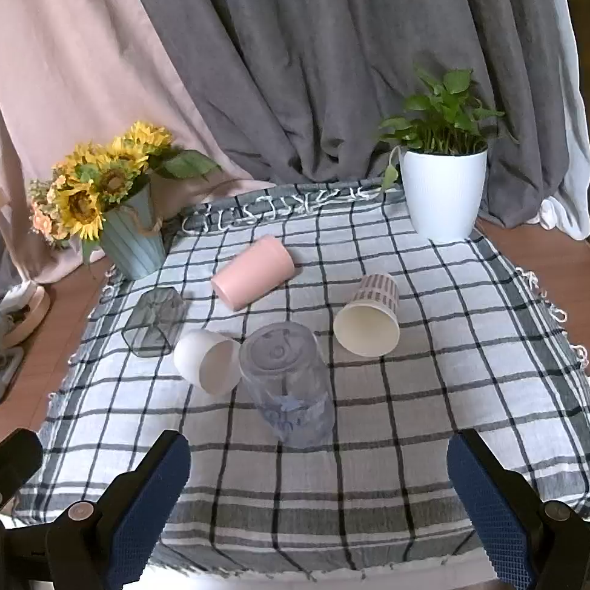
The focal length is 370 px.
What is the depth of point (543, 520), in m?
0.066
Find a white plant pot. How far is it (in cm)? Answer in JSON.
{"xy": [441, 188], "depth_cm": 49.6}
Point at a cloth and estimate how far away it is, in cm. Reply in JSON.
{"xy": [482, 357], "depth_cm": 39.8}
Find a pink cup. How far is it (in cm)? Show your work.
Position in the image: (263, 265)
Endpoints: (217, 296), (287, 250)
Apparent span = sqrt((287 - 217)^2 + (296 - 250)^2) = 84 px
True span: about 11.6 cm
Depth = focal length * true span / apparent span = 370 * 11.6 / 84 = 51.1 cm
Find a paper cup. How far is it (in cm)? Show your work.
Position in the image: (364, 328)
Endpoints: (364, 277), (367, 356)
Apparent span = sqrt((367 - 364)^2 + (356 - 277)^2) = 79 px
True span: about 9.4 cm
Depth = focal length * true span / apparent span = 370 * 9.4 / 79 = 44.0 cm
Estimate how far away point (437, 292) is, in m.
0.487
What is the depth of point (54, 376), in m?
0.505
